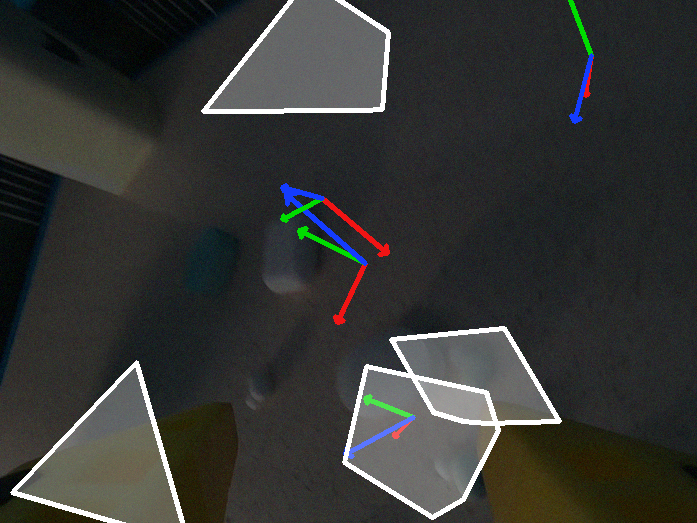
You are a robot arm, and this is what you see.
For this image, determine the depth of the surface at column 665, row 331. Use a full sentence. Relative to the camera, the surface at column 665, row 331 sits at a depth of 18 centimeters.
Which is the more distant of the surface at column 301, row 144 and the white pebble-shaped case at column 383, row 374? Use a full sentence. Of the surface at column 301, row 144 and the white pebble-shaped case at column 383, row 374, the one with the larger depth is the surface at column 301, row 144.
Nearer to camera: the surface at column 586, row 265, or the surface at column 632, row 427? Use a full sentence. Checking the surface at column 586, row 265 against the surface at column 632, row 427, the one with less depth is the surface at column 632, row 427.
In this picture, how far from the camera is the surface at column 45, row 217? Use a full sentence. The surface at column 45, row 217 lies at roughly 76 centimeters from the camera.
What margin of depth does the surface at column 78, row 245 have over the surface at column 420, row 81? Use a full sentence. The surface at column 78, row 245 sits deeper in the scene than the surface at column 420, row 81, by 30 centimeters.
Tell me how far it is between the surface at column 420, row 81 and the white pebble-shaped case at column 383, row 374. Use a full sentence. The straight-line distance between the surface at column 420, row 81 and the white pebble-shaped case at column 383, row 374 is 20 centimeters.
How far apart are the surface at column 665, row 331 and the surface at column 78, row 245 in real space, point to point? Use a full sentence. Between the surface at column 665, row 331 and the surface at column 78, row 245, the distance is 67 centimeters.
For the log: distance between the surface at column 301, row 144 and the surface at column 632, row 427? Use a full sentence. Taking depth into account, the surface at column 301, row 144 and the surface at column 632, row 427 are 29 centimeters apart.
